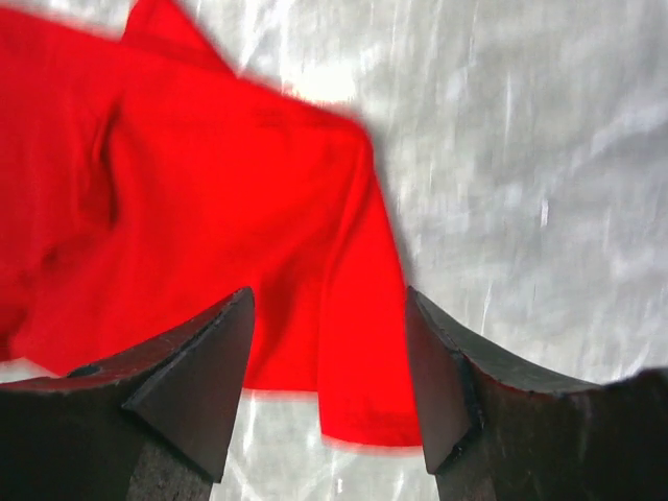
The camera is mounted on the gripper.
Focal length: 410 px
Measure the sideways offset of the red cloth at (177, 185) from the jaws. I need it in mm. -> Left by 99 mm.
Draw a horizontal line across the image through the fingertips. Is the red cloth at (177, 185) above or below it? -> Above.
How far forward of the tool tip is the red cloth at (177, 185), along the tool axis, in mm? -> About 113 mm.
